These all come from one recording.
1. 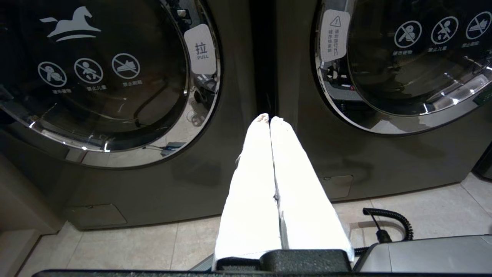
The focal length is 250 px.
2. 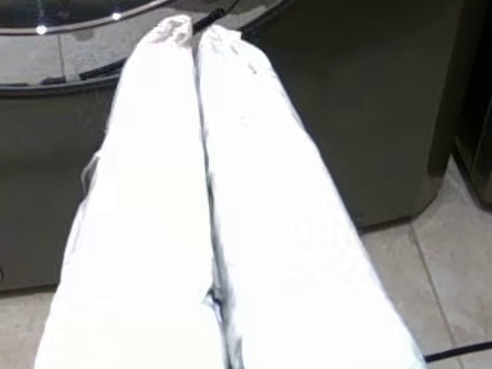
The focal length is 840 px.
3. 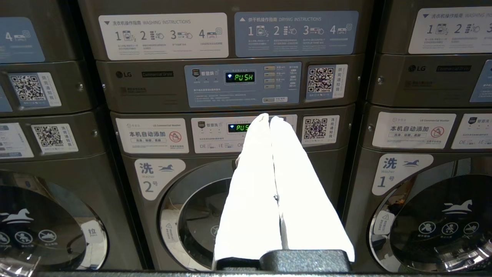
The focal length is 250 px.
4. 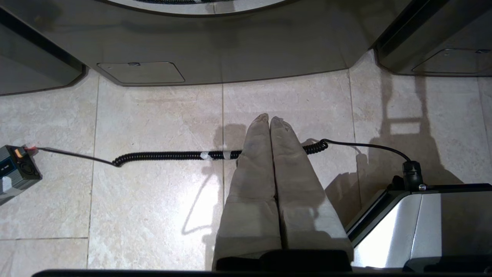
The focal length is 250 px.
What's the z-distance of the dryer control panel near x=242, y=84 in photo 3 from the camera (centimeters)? Approximately 62.3 cm.
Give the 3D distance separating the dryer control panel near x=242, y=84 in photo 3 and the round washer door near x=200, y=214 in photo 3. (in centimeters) It comes to 46.5 cm.
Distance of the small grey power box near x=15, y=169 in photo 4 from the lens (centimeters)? Maybe 60.1 cm.
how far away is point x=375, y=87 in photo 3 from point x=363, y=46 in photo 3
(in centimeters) roughly 11.4 cm
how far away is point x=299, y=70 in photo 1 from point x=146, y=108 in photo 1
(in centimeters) The distance is about 35.6 cm.
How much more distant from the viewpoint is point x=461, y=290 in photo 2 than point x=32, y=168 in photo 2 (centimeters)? Approximately 16.9 cm.
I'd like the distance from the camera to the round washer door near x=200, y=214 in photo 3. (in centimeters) 84.1 cm.
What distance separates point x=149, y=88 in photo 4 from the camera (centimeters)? Roughly 66.3 cm from the viewpoint.
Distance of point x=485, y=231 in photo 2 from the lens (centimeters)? About 91.4 cm.
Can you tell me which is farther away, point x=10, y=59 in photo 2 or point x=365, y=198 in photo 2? Point x=365, y=198 in photo 2 sits farther back.
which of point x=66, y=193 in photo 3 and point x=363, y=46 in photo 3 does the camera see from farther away Farther: point x=66, y=193 in photo 3
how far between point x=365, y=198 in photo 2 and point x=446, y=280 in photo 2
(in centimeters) Roughly 11.6 cm.
